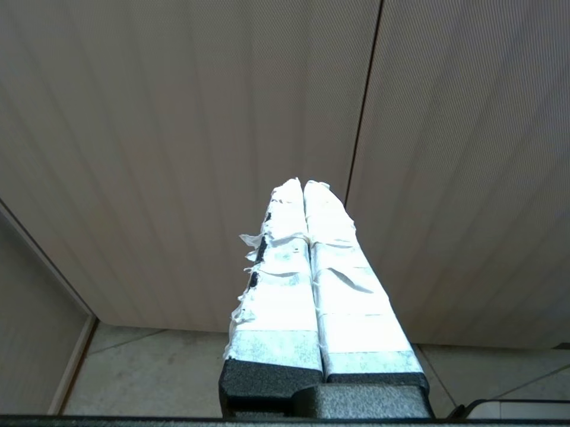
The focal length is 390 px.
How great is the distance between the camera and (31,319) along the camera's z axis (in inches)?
23.90

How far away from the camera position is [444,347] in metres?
0.78

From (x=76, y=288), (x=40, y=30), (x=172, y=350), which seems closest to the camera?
(x=40, y=30)

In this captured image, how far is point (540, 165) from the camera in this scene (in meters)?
0.39

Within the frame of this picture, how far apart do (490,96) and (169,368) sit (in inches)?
27.25

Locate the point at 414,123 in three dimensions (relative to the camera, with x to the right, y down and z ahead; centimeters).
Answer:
(11.7, -8.2, 35.7)

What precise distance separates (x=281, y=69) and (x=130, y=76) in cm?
13.2

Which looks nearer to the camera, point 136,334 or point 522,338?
point 522,338

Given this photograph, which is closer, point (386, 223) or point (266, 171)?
point (266, 171)

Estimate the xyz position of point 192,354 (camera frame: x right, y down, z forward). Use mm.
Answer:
(-183, 280, 756)

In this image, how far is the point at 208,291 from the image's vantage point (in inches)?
24.30

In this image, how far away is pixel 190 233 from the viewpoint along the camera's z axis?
502mm

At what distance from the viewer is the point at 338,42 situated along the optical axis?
0.997 ft

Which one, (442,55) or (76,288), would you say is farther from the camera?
(76,288)

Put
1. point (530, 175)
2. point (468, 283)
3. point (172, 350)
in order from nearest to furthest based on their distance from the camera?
point (530, 175) → point (468, 283) → point (172, 350)

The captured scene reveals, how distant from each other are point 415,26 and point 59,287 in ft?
2.25

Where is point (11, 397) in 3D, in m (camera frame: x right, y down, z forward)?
(-0.414, 0.278, 0.563)

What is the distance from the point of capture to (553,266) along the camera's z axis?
52.2 centimetres

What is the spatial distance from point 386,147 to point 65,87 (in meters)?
0.30

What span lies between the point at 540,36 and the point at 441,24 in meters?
0.07

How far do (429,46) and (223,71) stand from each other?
0.541ft

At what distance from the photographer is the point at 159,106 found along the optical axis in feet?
1.17

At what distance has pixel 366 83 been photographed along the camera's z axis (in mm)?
332
